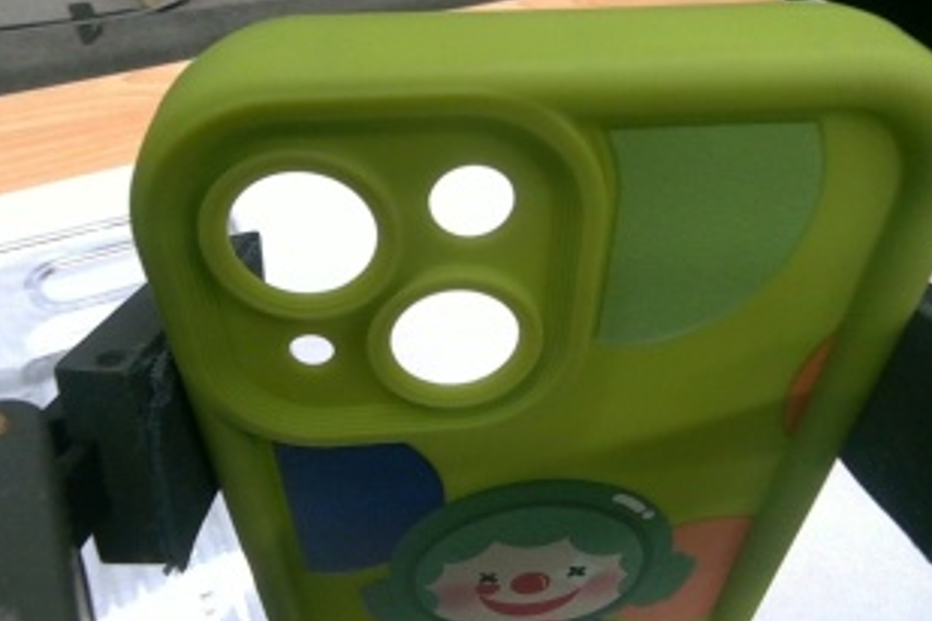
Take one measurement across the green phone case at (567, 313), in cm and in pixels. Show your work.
Real span ≈ 8.3 cm
Edge pixels: (161, 313), (912, 313)
Span in pixels = 912 - 161 = 751 px
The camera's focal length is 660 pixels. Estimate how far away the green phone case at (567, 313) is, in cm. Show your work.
Depth = focal length * real span / span in pixels = 660 * 8.3 / 751 = 7.3 cm
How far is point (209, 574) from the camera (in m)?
0.247
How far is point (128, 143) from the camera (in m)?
0.396
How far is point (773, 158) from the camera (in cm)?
6.4
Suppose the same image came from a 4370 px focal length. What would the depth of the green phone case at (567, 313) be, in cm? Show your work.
Depth = focal length * real span / span in pixels = 4370 * 8.3 / 751 = 48.3 cm
